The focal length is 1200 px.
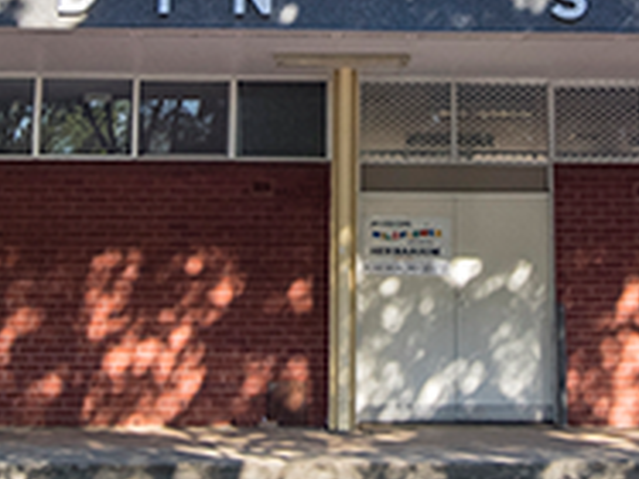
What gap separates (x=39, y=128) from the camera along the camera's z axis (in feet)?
34.7

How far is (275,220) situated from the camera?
413 inches

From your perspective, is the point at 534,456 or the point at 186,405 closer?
the point at 534,456

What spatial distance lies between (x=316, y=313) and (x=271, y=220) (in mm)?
894

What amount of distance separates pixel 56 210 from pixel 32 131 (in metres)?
0.75

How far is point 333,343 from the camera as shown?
32.8 ft

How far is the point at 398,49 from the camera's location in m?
9.64

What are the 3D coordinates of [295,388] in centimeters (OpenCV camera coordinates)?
(-20, 126, 1030)

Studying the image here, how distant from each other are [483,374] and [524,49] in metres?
2.89

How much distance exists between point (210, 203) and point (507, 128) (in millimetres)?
2736

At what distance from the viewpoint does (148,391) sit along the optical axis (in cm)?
1029

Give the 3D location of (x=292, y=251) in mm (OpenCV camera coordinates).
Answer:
(-230, 94, 10462)

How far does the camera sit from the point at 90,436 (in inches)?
381

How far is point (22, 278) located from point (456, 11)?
4410mm

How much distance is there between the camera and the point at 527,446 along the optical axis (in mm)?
8924

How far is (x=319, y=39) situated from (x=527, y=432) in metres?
3.63

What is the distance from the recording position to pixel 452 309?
10597mm

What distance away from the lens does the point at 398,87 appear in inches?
421

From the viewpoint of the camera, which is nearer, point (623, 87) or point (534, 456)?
point (534, 456)

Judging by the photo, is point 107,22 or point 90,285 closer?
point 107,22

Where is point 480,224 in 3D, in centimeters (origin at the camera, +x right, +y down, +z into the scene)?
(144, -15, 1068)
